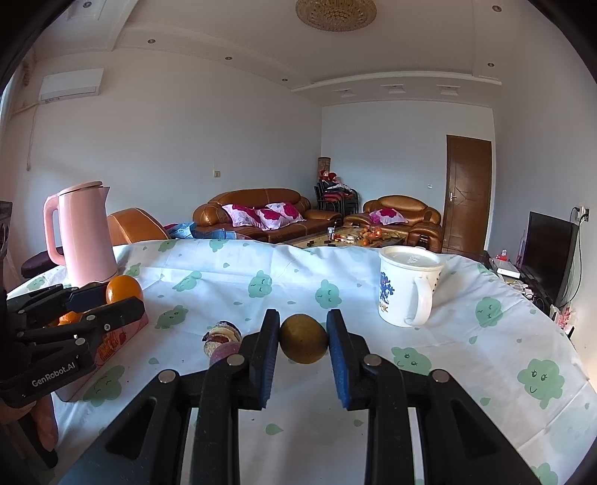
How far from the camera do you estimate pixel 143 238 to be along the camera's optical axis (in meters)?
1.147

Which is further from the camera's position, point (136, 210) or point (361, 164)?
point (361, 164)

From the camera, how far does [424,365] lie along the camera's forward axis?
8.35 inches

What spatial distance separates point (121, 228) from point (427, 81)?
4157 mm

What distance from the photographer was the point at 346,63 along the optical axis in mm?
2480

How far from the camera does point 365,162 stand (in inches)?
157.61

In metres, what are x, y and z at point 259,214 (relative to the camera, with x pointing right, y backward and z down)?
(-0.505, -2.732, -0.521)

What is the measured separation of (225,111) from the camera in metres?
2.618

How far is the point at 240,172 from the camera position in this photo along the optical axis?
308.7 centimetres

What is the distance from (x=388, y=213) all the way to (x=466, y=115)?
248.9cm

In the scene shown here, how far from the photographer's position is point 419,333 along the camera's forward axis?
272mm

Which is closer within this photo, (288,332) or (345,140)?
(288,332)

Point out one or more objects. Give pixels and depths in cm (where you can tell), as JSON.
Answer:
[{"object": "white mug", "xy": [407, 285], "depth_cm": 26.9}, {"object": "dark mottled fruit", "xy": [220, 336], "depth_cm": 22.2}, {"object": "pink kettle", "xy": [88, 235]}, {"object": "brown-green round fruit", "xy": [304, 338], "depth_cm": 10.5}]

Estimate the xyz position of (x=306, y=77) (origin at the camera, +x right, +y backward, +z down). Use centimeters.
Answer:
(8.1, -299.0, -302.8)

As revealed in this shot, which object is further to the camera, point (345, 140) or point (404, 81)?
point (345, 140)

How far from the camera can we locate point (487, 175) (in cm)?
276.0

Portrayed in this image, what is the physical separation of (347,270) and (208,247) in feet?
0.947

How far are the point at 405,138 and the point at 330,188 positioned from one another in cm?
174.5
